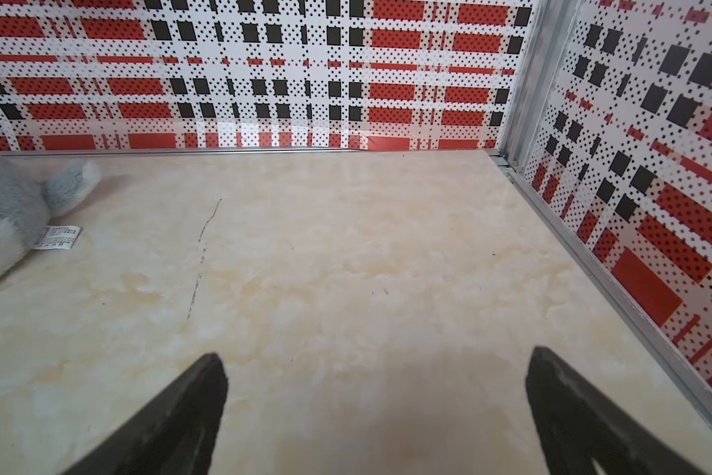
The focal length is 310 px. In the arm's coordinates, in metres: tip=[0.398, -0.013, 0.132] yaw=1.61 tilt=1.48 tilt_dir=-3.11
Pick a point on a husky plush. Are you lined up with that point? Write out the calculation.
Husky plush: pixel (10, 200)
Going straight down, the gripper lands: below the picture
Error right in the picture ~ -0.297 m
Error up in the picture ~ 0.163 m
Picture right, in the arm's axes = (cos(yaw), sin(yaw)) = (cos(1.61), sin(1.61)) = (-0.039, 0.999)
Picture up, in the arm's axes = (-sin(yaw), cos(yaw)) = (-0.999, -0.039)
Move = error right * picture right + error up * picture up = -0.297 * (-0.039, 0.999) + 0.163 * (-0.999, -0.039) = (-0.151, -0.303) m
Goal = tip + move = (0.398, -0.013) + (-0.151, -0.303) = (0.247, -0.316) m
Length of the move = sqrt((-0.151)**2 + (-0.303)**2) = 0.339 m
Lined up (within 0.02 m)? 0.339 >= 0.02, so no
